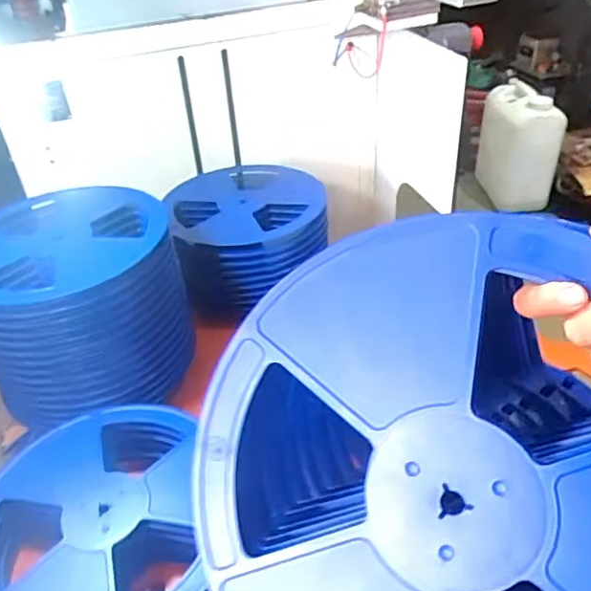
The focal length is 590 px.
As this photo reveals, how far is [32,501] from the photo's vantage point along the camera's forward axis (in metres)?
0.720

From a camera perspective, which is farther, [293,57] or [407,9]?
[293,57]

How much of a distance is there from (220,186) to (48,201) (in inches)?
14.31

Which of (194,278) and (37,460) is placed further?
(194,278)

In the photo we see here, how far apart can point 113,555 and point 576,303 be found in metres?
0.563

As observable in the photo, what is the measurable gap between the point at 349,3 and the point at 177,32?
36.0 centimetres

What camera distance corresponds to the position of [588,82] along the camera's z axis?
251.3 cm

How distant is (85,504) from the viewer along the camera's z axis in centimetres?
71.5

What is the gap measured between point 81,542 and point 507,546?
1.706 feet

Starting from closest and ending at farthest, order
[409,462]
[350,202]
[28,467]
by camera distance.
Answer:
[409,462] < [28,467] < [350,202]

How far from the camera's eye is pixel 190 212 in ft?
3.828

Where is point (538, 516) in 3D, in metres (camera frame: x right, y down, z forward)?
(0.129, 0.118, 0.317)

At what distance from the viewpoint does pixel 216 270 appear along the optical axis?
41.21 inches

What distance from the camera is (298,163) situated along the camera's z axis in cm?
144.0

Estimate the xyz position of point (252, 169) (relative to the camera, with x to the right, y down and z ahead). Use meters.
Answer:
(-0.091, -0.270, 1.259)

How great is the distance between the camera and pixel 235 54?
120.9cm

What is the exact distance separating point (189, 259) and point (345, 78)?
592mm

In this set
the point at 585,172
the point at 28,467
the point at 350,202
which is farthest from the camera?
the point at 585,172

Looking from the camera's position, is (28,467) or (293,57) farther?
(293,57)

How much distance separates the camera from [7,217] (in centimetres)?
91.6

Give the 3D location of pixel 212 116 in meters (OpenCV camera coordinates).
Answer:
(-0.182, -0.395, 1.290)

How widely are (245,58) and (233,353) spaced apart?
3.255 feet

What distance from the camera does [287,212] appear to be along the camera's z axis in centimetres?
112.7
